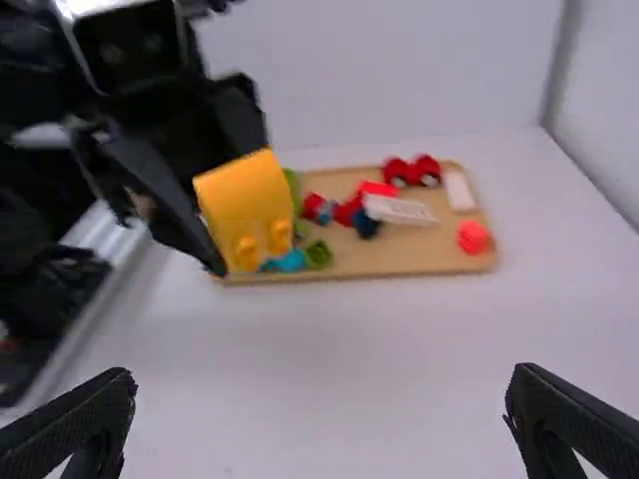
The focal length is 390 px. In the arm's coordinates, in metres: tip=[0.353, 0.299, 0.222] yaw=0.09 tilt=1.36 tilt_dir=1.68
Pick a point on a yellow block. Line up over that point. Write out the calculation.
Yellow block: at (245, 200)
Going straight down, the gripper lands: below the picture
Offset right in the picture: about -0.026 m
Offset up in the picture: about 0.068 m
Picture right, in the arm's axes = (cos(yaw), sin(yaw)) = (cos(0.09), sin(0.09)) = (0.996, 0.090)
Picture up, in the arm's axes = (-sin(yaw), cos(yaw)) = (-0.090, 0.996)
Move = offset right * picture right + offset up * picture up = -0.026 * (0.996, 0.090) + 0.068 * (-0.090, 0.996) = (-0.032, 0.065) m
Goal = tip + move = (0.353, 0.299) + (-0.032, 0.065) = (0.321, 0.364) m
Distance to move = sqrt((-0.032)^2 + 0.065^2) = 0.072 m
Lined up before moving (within 0.02 m)? 0.072 >= 0.02, so no
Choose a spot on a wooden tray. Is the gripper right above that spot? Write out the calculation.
Wooden tray: at (402, 249)
Going straight down, the gripper lands: below the picture
Offset right in the picture: about 0.078 m
Offset up in the picture: about 0.350 m
Picture right, in the arm's axes = (cos(yaw), sin(yaw)) = (cos(0.09), sin(0.09)) = (0.996, 0.090)
Picture up, in the arm's axes = (-sin(yaw), cos(yaw)) = (-0.090, 0.996)
Move = offset right * picture right + offset up * picture up = 0.078 * (0.996, 0.090) + 0.350 * (-0.090, 0.996) = (0.046, 0.356) m
Goal = tip + move = (0.353, 0.299) + (0.046, 0.356) = (0.399, 0.655) m
Distance to move = sqrt(0.046^2 + 0.356^2) = 0.359 m
Lined up (within 0.02 m)? 0.359 >= 0.02, so no
